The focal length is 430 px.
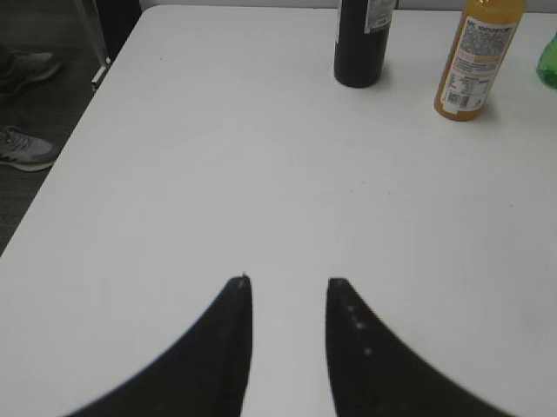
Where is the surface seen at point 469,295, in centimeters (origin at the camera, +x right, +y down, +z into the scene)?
(15.3, 8.1, 34.4)

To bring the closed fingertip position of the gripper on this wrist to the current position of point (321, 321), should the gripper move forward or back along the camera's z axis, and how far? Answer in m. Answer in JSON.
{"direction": "forward", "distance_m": 0.214}

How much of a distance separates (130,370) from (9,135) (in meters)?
1.290

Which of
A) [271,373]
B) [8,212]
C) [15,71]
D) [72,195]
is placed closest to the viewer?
[271,373]

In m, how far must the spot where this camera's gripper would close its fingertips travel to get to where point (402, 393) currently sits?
0.056

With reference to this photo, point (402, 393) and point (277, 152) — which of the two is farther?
point (277, 152)

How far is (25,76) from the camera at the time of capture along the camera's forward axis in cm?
160.7

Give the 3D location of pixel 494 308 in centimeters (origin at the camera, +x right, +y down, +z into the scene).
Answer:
(16.9, 8.9, 33.7)

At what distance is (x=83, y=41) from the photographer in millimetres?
1781

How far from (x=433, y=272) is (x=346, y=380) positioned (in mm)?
294

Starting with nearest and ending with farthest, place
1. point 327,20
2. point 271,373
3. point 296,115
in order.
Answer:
point 271,373 → point 296,115 → point 327,20

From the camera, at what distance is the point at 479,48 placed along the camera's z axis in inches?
16.17

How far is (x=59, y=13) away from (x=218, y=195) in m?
1.955

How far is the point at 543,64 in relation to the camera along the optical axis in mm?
511

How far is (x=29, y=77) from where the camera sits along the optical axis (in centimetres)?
160.2

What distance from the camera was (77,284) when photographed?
0.364m

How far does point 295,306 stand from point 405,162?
0.638ft

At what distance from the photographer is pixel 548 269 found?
35.7cm

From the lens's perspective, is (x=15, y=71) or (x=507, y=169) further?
(x=15, y=71)

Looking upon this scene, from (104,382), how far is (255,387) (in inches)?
4.31

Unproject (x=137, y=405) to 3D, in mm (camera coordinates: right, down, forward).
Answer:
(-20, 31, 63)

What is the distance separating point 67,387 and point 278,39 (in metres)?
0.480

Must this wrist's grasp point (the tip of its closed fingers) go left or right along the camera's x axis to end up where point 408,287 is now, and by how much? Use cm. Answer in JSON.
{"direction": "right", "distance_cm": 10.4}

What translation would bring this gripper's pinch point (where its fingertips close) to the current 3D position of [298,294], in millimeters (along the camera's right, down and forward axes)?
(14, 50, 230)

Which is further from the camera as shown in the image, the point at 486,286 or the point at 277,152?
the point at 277,152

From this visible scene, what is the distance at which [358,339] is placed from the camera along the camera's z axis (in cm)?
8.5

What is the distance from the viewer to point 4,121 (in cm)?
148.7
